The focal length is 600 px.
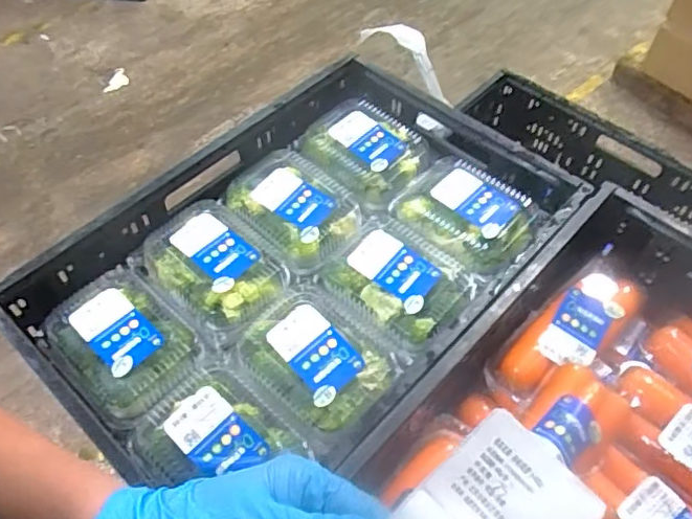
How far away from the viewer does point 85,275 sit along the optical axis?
2.312ft

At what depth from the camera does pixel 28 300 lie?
66.5 cm

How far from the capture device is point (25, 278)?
2.131ft

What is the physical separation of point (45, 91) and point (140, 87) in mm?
348

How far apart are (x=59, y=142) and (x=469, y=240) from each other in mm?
1702

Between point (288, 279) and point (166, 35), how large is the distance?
192.6 centimetres

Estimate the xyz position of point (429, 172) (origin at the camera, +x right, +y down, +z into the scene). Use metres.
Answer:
(0.112, -0.117, 0.816)

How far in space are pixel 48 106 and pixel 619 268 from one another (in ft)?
6.530

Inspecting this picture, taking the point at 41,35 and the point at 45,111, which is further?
the point at 41,35

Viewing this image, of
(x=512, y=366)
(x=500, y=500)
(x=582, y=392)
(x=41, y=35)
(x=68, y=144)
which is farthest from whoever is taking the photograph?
(x=41, y=35)

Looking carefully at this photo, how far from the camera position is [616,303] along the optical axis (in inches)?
29.06

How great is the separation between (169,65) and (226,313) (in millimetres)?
1754

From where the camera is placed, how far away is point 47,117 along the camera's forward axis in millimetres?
2048

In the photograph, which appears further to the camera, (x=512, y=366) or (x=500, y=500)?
(x=512, y=366)

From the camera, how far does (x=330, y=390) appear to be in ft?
1.978

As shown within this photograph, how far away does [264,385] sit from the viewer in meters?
0.636

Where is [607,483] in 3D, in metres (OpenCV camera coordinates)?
(0.274, 0.236, 0.644)

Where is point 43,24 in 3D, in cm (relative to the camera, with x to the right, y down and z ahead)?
(-120.6, -93.7, 236.9)

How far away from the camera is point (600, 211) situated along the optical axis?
2.454 ft

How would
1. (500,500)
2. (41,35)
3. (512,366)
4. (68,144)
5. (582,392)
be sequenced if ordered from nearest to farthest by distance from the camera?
(500,500), (582,392), (512,366), (68,144), (41,35)

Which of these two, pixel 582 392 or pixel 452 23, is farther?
pixel 452 23

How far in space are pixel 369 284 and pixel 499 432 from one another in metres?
0.435

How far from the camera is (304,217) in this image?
75.1cm
